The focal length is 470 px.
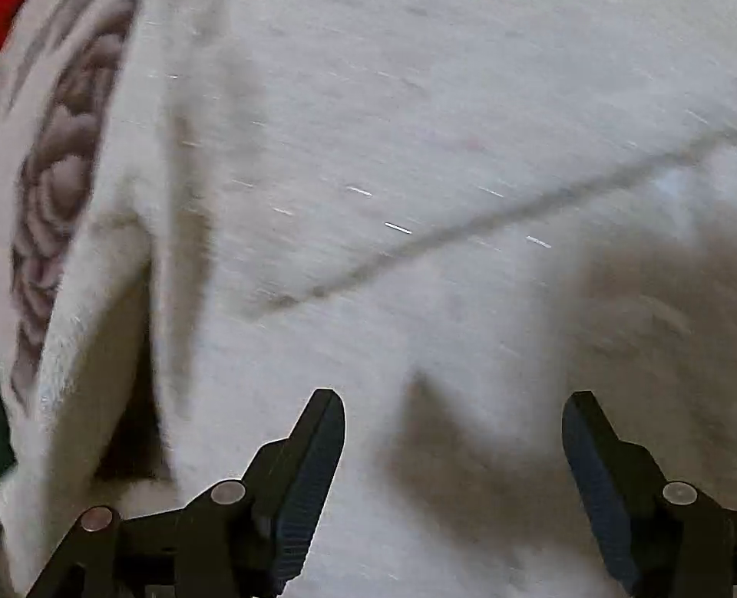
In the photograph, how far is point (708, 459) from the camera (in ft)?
0.328

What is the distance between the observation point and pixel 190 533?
7.2 cm

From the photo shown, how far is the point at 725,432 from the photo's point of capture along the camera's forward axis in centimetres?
9.8

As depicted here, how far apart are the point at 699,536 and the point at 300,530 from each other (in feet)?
0.242

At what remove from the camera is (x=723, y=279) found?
3.80 inches

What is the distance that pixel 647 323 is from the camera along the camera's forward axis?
109mm

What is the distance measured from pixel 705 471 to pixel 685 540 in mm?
62

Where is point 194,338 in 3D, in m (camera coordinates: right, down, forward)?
(-0.074, 0.017, 0.190)

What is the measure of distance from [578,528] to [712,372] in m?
0.060

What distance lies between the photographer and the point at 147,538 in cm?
7.5

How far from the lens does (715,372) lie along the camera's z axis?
0.100m

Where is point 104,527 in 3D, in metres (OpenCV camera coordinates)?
(-0.053, 0.044, 0.073)

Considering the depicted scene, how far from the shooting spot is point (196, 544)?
6.9 cm

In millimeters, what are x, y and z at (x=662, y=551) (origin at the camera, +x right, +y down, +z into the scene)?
(47, 44, 60)

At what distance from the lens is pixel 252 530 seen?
0.079 metres

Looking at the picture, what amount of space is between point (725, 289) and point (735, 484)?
5.7 cm
